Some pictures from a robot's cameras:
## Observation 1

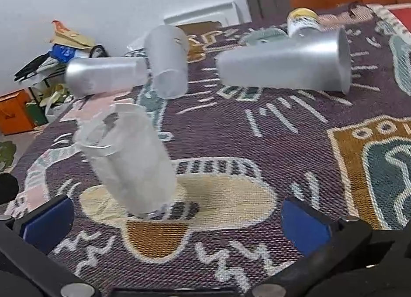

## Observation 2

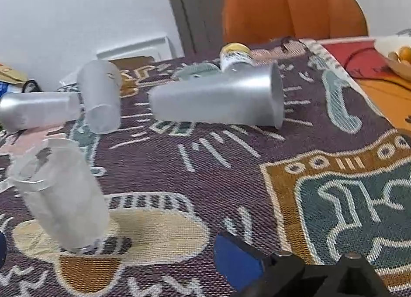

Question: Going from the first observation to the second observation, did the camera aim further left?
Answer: no

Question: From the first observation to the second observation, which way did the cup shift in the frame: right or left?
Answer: left

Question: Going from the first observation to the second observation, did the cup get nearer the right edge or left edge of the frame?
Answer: left edge

